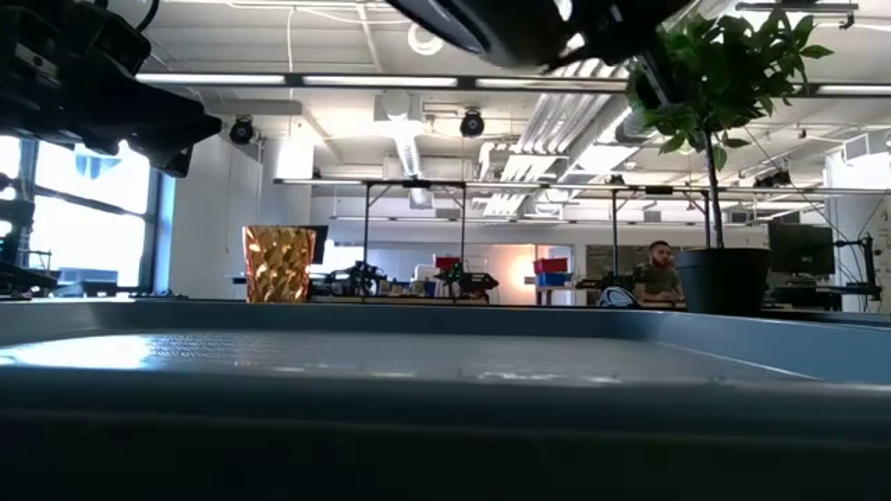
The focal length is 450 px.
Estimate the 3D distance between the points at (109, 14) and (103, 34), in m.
0.02
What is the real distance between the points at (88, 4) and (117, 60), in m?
0.04
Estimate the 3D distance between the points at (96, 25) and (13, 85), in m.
0.09
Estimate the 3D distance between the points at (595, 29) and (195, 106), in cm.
35.4
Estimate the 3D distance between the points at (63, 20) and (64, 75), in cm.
7.3
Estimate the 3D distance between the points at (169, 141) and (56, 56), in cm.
9.4
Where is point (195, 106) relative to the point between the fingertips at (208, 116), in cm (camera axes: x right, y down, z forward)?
-0.2, -0.3, -1.5
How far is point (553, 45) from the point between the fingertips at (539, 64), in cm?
1.8
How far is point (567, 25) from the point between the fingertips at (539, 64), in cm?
3.3
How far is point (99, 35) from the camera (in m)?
0.36
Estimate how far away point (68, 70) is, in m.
0.32
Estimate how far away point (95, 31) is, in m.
0.36
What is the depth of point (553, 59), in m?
0.36
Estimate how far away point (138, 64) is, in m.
0.41
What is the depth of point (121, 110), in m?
0.34
